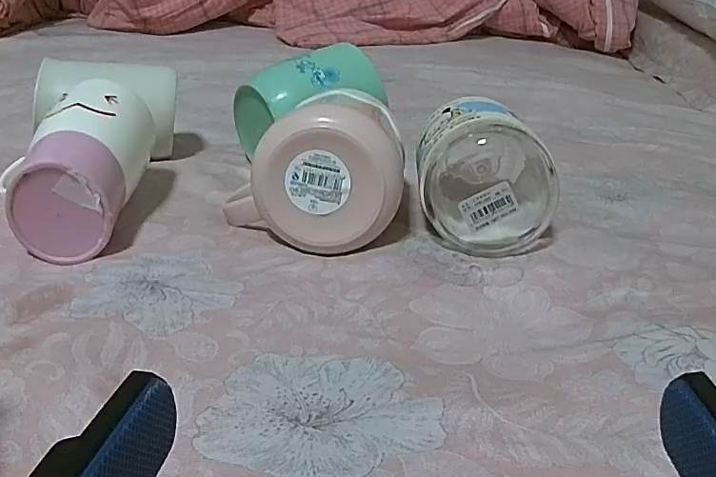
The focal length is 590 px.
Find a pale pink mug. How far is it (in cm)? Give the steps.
Position in the image: (324, 177)
Edges: (260, 140), (396, 208)
Span in pixels = sqrt((396 - 260)^2 + (208 - 140)^2) = 152 px
Physical span ≈ 8.0 cm
Depth = focal length * physical span / span in pixels = 590 * 8.0 / 152 = 31.1 cm
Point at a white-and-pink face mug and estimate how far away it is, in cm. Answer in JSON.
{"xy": [81, 172], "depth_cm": 25.8}
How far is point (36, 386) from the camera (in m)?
0.177
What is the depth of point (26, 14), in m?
0.909
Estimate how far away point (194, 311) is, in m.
0.245
